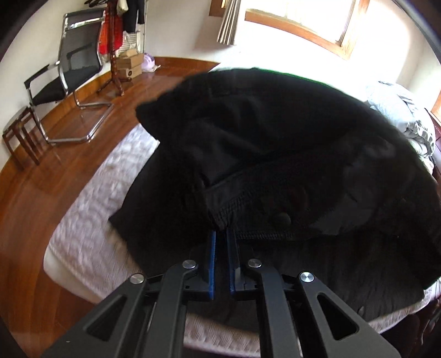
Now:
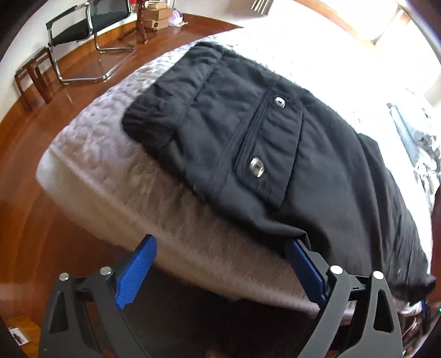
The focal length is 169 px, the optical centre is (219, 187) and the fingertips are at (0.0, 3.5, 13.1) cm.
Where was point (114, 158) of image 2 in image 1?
[105, 273]
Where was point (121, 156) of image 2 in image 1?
[110, 271]
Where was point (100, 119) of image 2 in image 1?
[84, 233]
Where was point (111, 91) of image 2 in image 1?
[87, 194]
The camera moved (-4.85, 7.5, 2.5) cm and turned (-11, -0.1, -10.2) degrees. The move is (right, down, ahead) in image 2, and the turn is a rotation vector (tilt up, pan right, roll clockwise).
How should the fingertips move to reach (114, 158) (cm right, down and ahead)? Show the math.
Same point in image 1: (105, 273)
Lens distortion: too large to triangulate
Estimated depth ≈ 14.0 cm
Right of the camera ≈ -10.1 cm
Down from the camera ≈ -2.8 cm
Offset = (right, down, depth) - fingertips = (-10.1, -2.8, 14.0) - (0.0, 3.5, 13.1) = (-10.1, -6.3, 0.9) cm
Would the fingertips close on that exact spot? no
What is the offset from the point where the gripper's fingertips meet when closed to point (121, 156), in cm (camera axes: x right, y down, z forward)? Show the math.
Same point in image 1: (110, 271)
Lens distortion: too large to triangulate
Estimated depth ≈ 14.2 cm
Right of the camera ≈ -9.4 cm
Down from the camera ≈ -3.0 cm
Offset = (right, down, depth) - fingertips = (-9.4, -3.0, 14.2) - (0.0, 3.5, 13.1) = (-9.4, -6.5, 1.1) cm
Would the fingertips close on that exact spot? no
